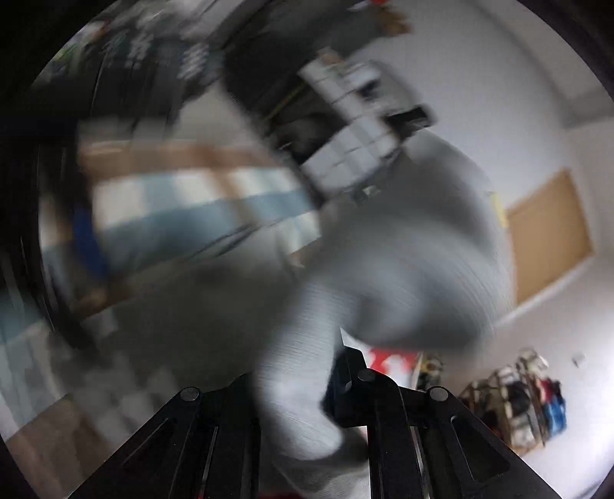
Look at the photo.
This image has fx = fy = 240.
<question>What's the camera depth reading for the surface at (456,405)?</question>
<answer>0.05 m</answer>
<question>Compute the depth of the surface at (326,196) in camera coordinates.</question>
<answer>1.60 m</answer>
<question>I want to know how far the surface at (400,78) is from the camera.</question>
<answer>1.31 m</answer>
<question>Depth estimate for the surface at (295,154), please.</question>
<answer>1.64 m</answer>
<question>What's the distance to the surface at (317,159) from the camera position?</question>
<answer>1.52 m</answer>
